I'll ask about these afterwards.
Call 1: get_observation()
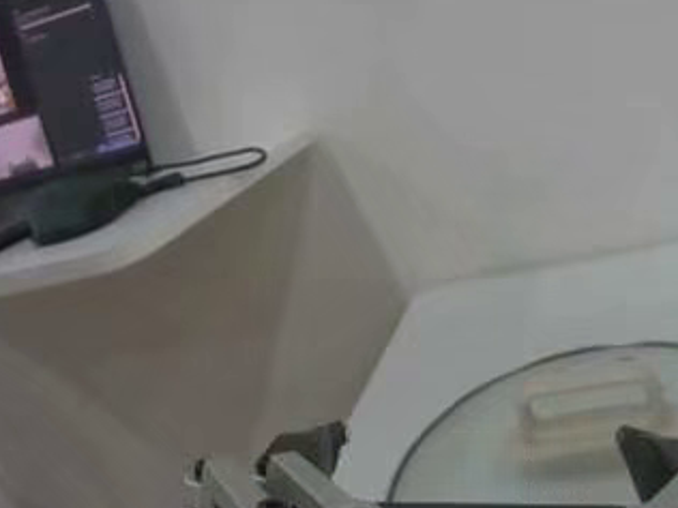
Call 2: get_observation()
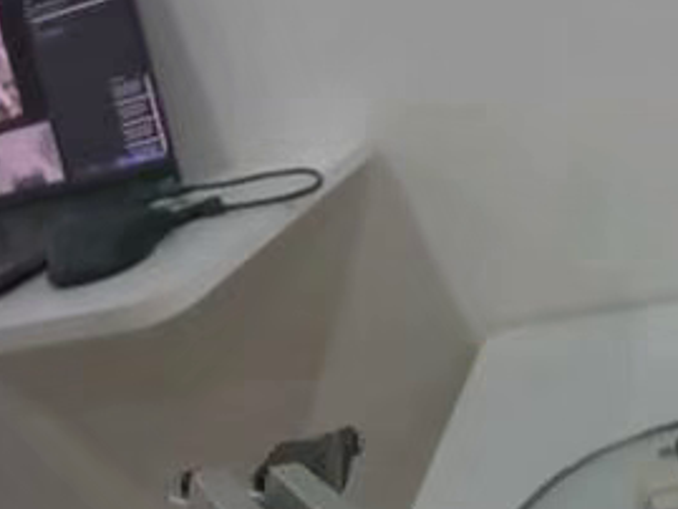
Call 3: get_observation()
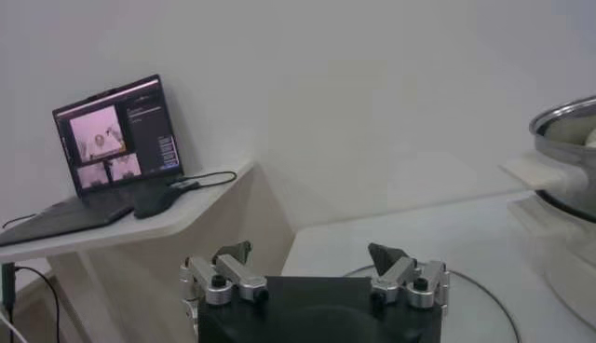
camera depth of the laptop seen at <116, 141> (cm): 80
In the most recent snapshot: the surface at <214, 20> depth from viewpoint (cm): 70
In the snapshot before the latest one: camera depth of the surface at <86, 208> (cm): 76
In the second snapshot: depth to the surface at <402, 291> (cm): 82
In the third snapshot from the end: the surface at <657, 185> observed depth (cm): 68
